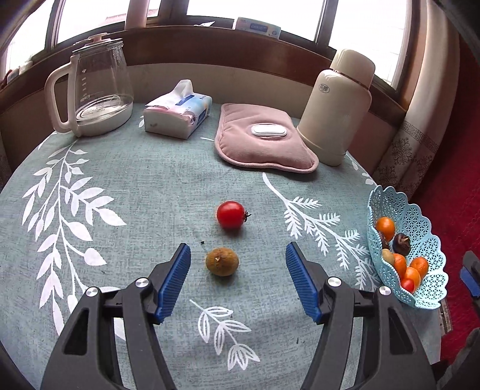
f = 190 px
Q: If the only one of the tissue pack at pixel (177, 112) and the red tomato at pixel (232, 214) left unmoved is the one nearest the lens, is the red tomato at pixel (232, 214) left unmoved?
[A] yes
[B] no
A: A
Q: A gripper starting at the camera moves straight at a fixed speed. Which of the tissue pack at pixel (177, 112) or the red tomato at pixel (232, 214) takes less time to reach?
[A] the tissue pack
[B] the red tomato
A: B
